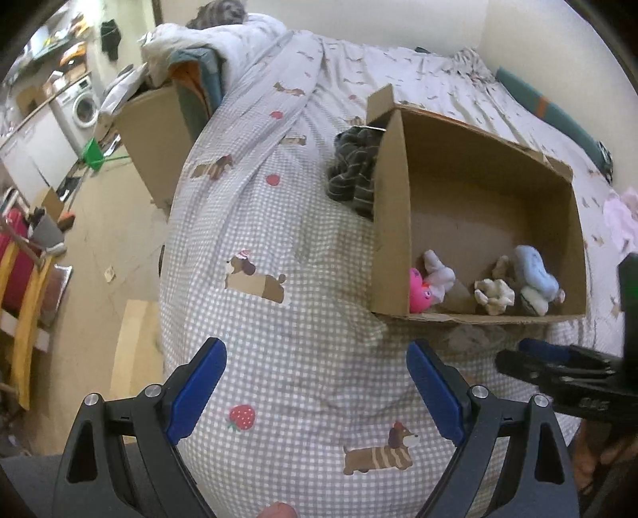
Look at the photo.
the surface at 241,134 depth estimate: 36.3 cm
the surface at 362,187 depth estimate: 29.2 cm
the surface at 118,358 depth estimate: 51.8 cm
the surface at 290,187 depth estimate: 32.6 cm
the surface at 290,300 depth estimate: 23.9 cm
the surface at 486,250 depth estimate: 26.5 cm
